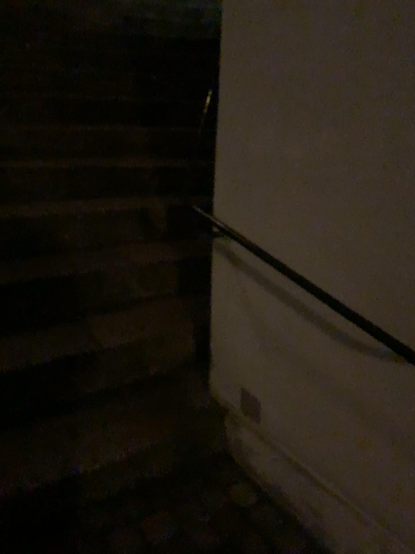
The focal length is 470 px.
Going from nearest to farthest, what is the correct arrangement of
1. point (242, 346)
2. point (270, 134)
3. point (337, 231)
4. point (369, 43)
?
point (369, 43), point (337, 231), point (270, 134), point (242, 346)

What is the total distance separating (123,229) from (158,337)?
68 centimetres

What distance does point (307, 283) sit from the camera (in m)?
1.09

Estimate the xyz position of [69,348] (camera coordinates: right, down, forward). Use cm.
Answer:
(-51, 29, 173)

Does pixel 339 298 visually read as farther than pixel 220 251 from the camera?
No

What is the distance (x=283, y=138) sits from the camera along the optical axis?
4.08 feet

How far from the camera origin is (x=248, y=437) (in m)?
1.57

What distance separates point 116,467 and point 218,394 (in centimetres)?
44

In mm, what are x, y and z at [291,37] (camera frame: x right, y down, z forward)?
(212, -583, 1163)

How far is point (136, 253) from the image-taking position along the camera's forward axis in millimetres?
2203

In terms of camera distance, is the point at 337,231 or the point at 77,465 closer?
the point at 337,231

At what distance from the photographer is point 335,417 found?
1261mm

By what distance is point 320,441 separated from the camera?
1320mm

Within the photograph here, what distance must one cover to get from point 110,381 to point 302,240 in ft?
3.18

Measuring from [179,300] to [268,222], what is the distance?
0.90 m

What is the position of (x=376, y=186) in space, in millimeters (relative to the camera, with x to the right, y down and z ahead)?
(377, -189, 1040)

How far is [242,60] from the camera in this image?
1.32m

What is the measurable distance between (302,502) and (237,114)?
1.17 meters

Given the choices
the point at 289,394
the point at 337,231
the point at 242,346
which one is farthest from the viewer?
the point at 242,346

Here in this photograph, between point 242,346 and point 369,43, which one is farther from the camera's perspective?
point 242,346

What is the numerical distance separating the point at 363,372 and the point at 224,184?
70cm

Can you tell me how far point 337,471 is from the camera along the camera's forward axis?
128 cm

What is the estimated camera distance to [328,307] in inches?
42.3
